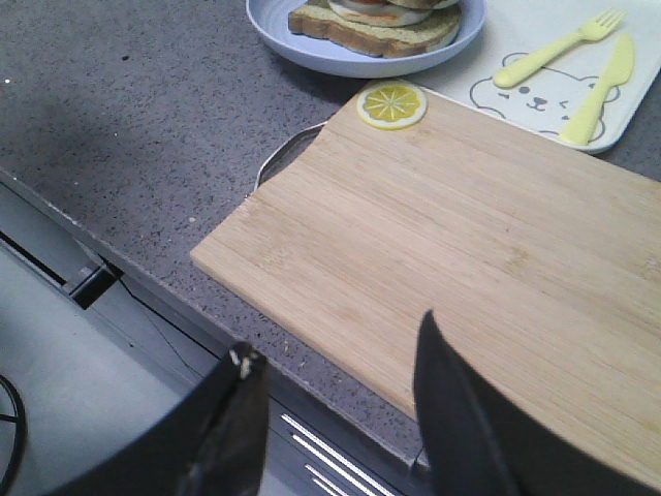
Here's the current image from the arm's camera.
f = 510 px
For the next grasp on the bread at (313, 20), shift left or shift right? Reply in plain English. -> Left.
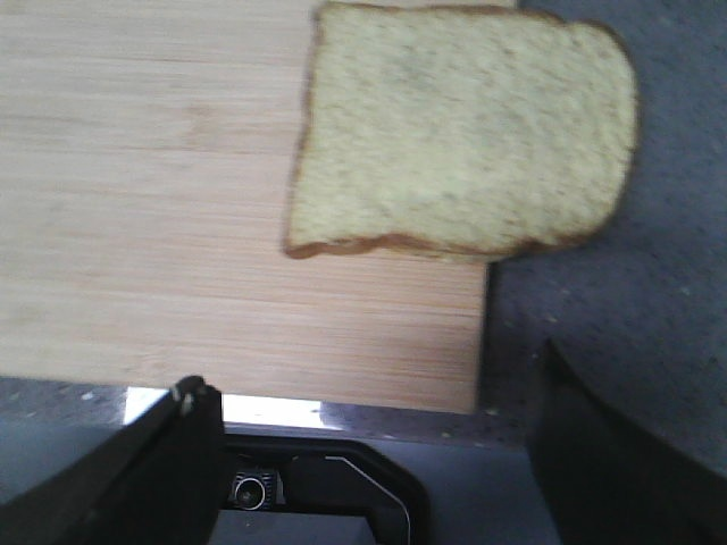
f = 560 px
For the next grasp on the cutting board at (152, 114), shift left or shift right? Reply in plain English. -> Left.
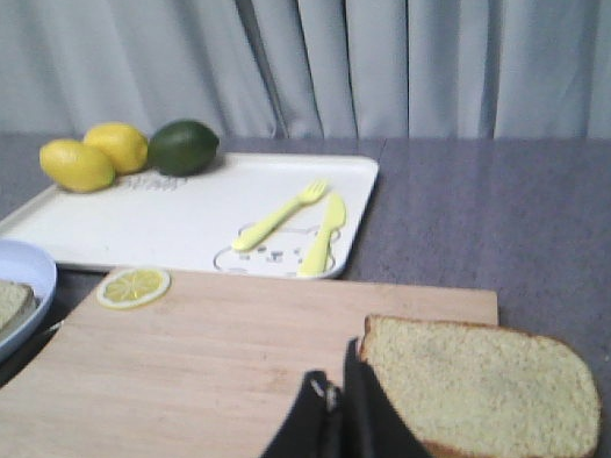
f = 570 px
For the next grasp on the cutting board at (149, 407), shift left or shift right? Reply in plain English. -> Left.
